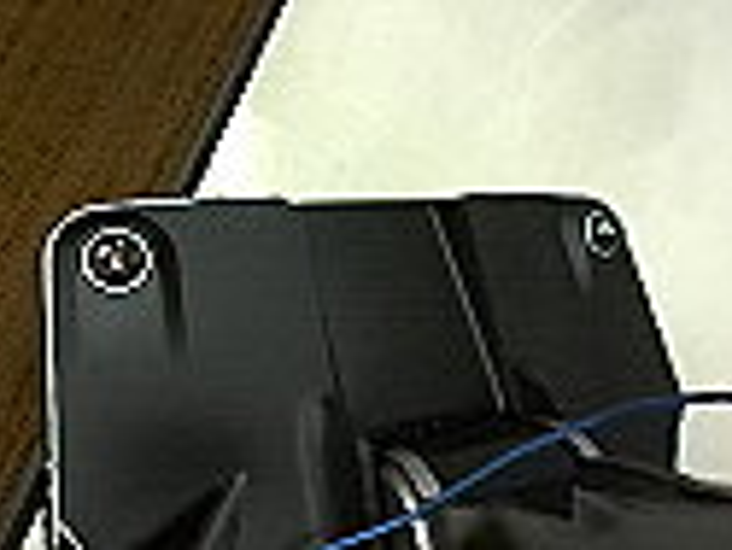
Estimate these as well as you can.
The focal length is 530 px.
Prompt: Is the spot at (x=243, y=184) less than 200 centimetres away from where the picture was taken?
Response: yes

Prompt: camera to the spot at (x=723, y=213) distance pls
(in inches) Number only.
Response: 43.4

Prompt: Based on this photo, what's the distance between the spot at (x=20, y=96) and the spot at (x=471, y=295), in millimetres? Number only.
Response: 638

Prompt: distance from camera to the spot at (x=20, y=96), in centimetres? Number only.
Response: 67.6

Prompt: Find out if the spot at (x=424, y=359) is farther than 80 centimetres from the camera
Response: no

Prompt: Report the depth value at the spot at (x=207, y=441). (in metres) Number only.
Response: 0.394

